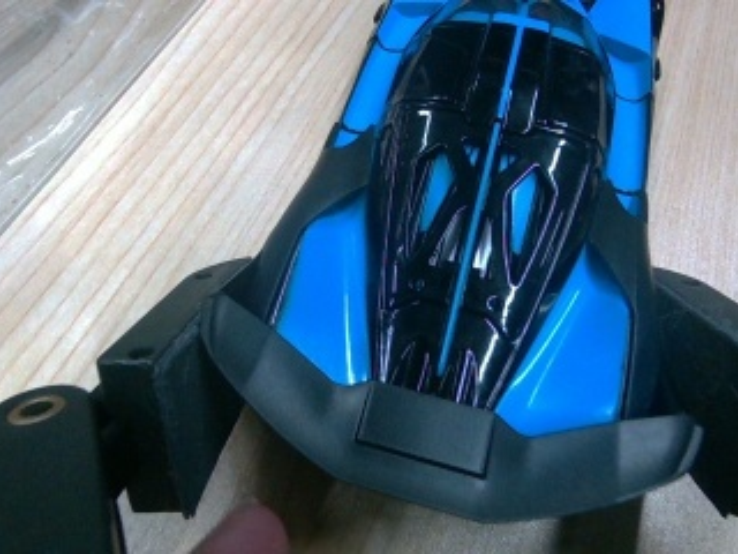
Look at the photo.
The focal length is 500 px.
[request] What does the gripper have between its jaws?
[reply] A blue and black toy car
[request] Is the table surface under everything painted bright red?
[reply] No, the surface is light-colored wood grain.
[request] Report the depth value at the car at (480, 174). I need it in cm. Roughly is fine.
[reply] About 7 centimeters.
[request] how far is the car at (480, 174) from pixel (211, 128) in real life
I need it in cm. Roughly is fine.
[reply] About 9 centimeters.
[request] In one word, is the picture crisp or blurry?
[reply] Blurry
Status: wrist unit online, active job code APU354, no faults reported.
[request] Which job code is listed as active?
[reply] APU354
